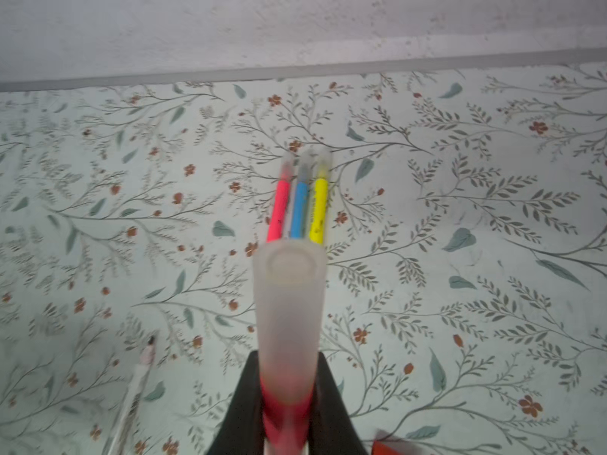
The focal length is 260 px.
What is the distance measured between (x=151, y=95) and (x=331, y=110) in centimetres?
28.7

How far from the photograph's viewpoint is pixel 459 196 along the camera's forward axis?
0.273 m

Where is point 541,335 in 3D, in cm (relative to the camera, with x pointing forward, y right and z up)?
(23.4, 20.4, -8.7)

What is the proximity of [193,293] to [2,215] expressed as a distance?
365 millimetres

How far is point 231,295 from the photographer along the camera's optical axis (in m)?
0.282

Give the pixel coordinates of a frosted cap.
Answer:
[288, 300]

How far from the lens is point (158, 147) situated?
0.354 metres

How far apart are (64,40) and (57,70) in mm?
95

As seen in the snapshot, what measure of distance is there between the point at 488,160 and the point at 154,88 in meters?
0.467

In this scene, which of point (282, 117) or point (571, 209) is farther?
point (282, 117)

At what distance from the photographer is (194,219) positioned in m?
0.314

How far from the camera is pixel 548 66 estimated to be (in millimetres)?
296

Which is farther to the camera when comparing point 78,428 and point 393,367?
point 78,428

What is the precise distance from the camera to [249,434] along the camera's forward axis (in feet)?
0.200

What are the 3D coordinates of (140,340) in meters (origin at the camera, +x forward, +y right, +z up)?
(0.285, -0.189, -0.122)

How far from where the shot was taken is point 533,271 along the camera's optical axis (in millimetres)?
247

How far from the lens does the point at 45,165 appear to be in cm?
38.2

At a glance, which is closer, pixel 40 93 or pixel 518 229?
pixel 518 229
